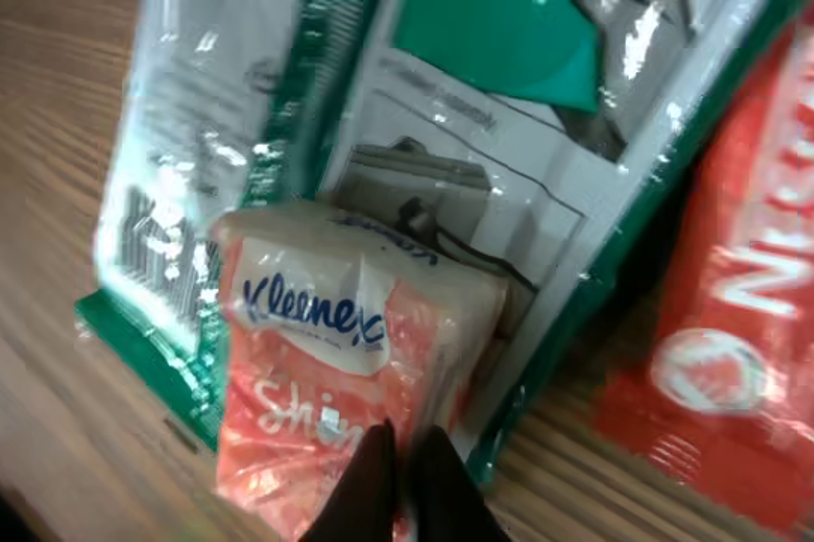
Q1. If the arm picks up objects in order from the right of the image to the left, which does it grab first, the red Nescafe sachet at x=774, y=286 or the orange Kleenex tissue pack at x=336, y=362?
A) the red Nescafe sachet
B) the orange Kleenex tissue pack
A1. A

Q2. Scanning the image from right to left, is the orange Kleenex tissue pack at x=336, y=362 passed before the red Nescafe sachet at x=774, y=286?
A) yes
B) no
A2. B

